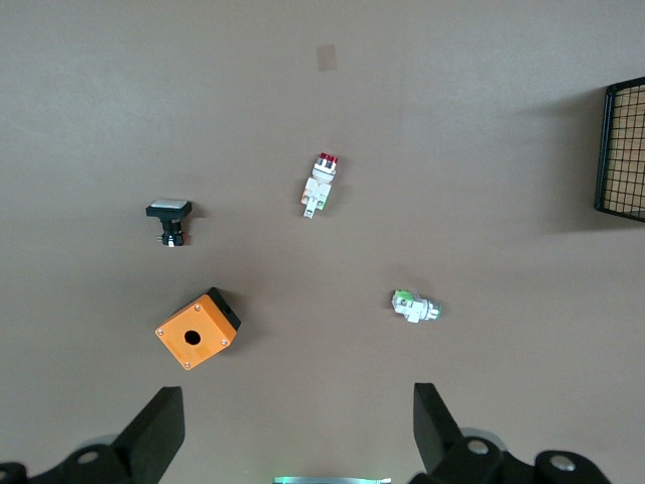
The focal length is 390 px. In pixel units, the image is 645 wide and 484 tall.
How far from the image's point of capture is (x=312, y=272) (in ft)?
1.814

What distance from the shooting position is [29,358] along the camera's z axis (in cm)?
60.3

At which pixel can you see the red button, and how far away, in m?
(320, 184), 0.490 m

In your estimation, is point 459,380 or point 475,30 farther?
point 459,380

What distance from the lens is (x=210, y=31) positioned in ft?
1.562

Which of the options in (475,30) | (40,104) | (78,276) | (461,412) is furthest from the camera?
(461,412)

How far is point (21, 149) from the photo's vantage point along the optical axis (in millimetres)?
520

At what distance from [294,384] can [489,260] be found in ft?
1.119

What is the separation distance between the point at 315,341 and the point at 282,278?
108 millimetres

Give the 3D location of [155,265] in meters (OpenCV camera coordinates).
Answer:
(-0.243, 0.028, 0.557)

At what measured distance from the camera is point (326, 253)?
54.5cm

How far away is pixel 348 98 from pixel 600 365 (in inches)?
20.95

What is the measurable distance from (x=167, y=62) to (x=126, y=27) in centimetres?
6.2

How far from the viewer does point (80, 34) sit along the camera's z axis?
0.482 m

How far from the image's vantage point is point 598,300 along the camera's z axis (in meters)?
0.550

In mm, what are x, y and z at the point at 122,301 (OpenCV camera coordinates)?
(-300, 82, 574)

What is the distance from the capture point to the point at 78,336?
0.591 meters

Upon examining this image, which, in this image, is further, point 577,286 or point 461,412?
point 461,412
